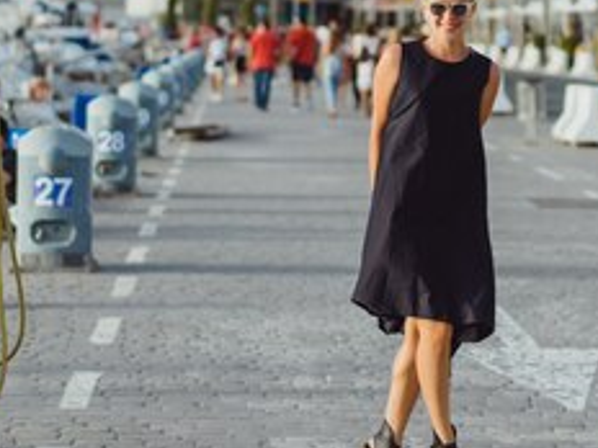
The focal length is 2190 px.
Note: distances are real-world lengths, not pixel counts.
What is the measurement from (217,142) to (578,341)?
2166cm

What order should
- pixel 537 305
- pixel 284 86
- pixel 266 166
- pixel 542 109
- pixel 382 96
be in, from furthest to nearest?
1. pixel 284 86
2. pixel 542 109
3. pixel 266 166
4. pixel 537 305
5. pixel 382 96

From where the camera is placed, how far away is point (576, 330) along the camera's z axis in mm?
12461

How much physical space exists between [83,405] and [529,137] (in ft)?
82.9

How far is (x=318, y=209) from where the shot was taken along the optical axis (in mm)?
20988

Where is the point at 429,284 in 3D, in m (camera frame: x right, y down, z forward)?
(0.46, 0.22, 7.80)

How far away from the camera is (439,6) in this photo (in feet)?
25.3

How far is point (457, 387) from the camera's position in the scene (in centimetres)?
1047

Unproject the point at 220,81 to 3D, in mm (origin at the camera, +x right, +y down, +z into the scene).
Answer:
(-1994, -3629, 55585)

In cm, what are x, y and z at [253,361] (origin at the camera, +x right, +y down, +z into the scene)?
(-23, 70, 1113)

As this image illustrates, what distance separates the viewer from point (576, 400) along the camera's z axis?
1007cm

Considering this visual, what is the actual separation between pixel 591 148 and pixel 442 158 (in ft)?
84.2

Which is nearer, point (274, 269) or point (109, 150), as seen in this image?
point (274, 269)

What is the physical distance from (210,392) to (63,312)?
10.1 ft

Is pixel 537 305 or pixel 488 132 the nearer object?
pixel 537 305

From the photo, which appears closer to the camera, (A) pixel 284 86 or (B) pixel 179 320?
(B) pixel 179 320

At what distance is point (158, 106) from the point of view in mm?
30570

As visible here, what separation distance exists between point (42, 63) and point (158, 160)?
115ft

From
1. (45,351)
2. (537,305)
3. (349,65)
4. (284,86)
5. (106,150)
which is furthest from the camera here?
(284,86)

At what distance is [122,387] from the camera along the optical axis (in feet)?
33.7

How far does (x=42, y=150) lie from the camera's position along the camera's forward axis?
580 inches

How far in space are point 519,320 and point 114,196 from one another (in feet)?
32.1

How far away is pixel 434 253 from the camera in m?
7.84
